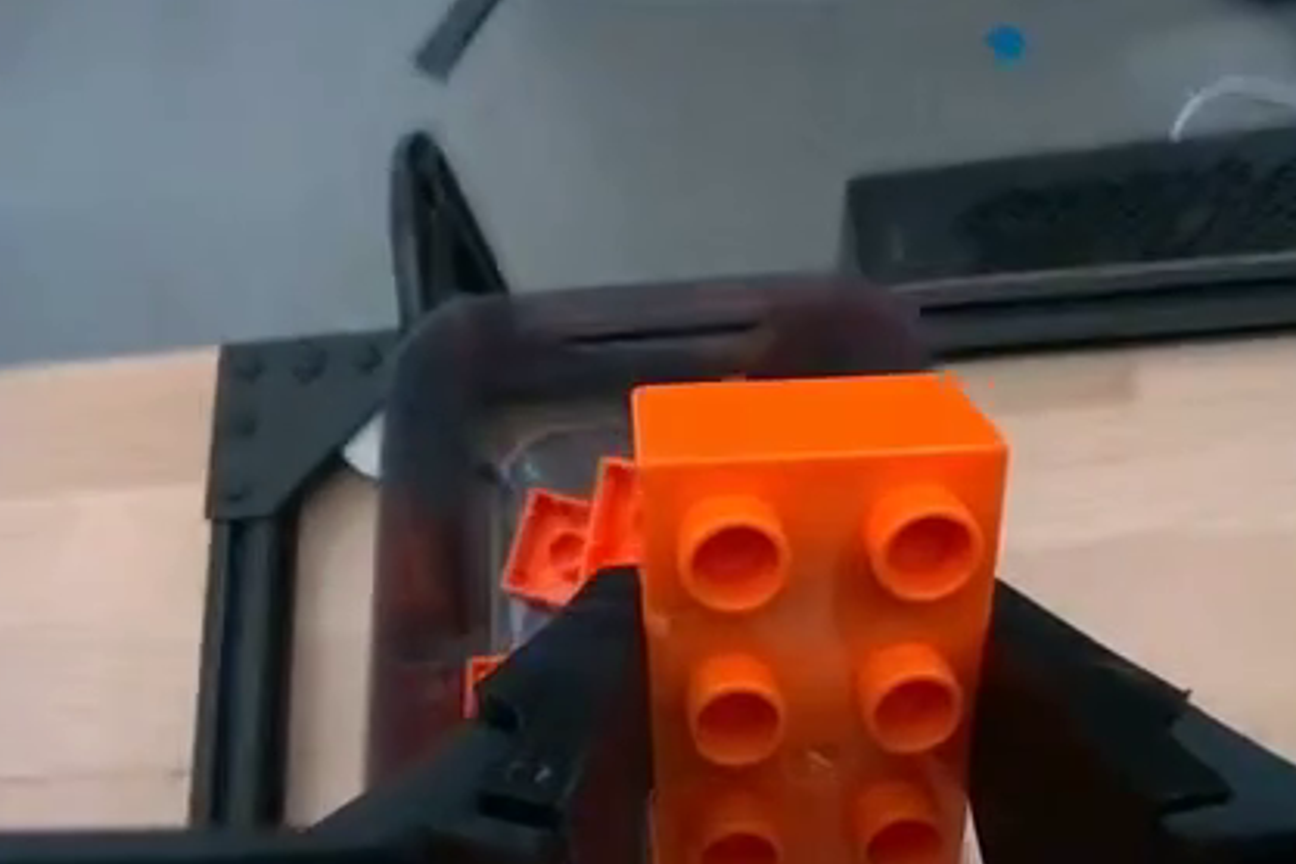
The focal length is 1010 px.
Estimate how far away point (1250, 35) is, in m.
1.33
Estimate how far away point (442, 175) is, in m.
0.34
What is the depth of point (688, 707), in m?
0.09
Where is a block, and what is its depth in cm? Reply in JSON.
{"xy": [548, 548], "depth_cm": 30.3}
